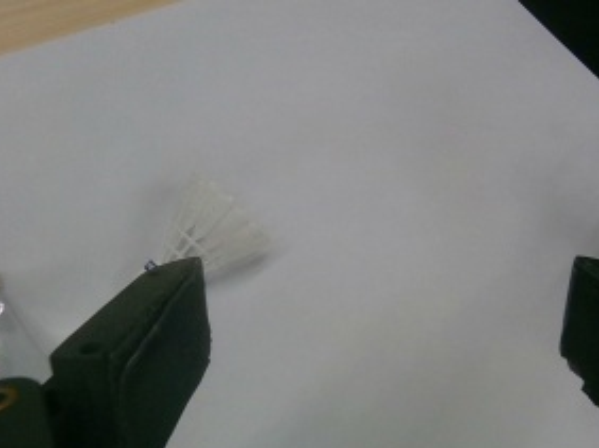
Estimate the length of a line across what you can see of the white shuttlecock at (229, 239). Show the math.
Physical size ~ 6.2 cm
Edges: (175, 216), (263, 254)
Apparent size = sqrt((263 - 175)**2 + (254 - 216)**2) = 96 px
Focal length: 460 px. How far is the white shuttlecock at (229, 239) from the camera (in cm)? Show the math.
Distance = focal length * physical size / apparent size = 460 * 6.2 / 96 = 29.7 cm
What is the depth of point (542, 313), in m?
0.360
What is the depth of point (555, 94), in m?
0.466
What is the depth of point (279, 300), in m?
0.302
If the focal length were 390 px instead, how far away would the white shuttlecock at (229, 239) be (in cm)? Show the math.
Distance = focal length * physical size / apparent size = 390 * 6.2 / 96 = 25.2 cm
